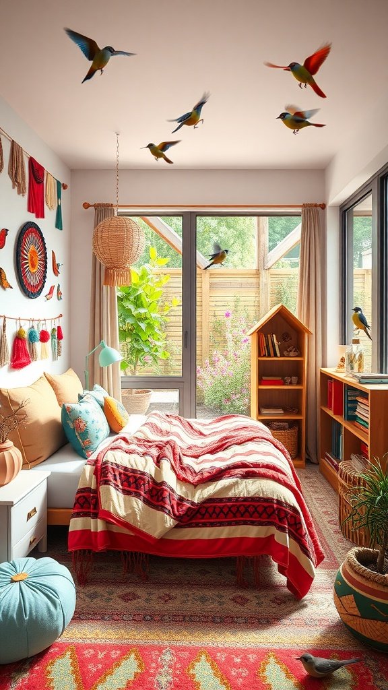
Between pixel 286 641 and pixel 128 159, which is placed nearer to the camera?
pixel 286 641

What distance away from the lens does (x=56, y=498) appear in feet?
9.71

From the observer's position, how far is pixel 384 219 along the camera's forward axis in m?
3.67

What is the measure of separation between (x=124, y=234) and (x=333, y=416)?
2303 mm

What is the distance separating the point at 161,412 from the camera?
5.09 metres

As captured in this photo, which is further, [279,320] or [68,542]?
[279,320]

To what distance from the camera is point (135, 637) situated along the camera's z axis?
214 centimetres

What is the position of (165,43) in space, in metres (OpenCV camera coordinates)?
(-0.16, -1.63, 2.67)

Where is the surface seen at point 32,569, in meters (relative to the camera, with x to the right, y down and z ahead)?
(-0.71, 0.98, 2.16)

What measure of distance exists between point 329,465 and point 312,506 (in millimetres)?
715

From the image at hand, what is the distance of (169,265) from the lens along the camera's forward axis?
5.05m

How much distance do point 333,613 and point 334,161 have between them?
3712 mm

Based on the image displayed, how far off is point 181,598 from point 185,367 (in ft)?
9.08

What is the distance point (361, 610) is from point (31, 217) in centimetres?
338

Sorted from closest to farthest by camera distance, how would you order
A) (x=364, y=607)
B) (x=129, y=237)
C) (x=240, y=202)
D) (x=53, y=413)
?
(x=364, y=607)
(x=53, y=413)
(x=129, y=237)
(x=240, y=202)

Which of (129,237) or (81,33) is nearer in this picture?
(81,33)

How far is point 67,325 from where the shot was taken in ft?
16.0

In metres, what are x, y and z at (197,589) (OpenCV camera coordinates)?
(0.02, 1.27, 2.56)

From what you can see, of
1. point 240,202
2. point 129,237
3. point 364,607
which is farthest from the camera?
point 240,202

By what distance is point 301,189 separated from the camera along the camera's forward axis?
16.1ft

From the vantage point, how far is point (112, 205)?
485cm

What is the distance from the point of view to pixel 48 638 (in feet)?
6.46

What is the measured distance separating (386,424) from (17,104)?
328 centimetres
